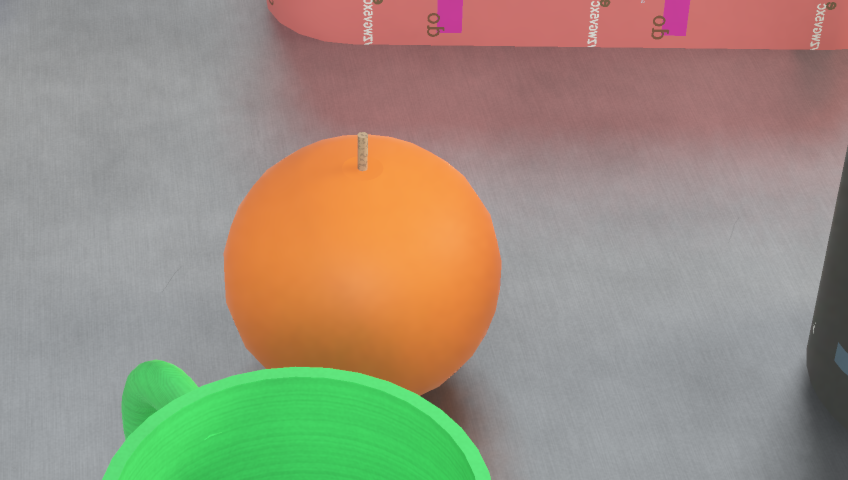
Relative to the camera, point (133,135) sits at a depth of 58.5 centimeters.
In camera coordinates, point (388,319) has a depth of 45.2 centimeters.
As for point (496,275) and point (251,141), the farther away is point (251,141).
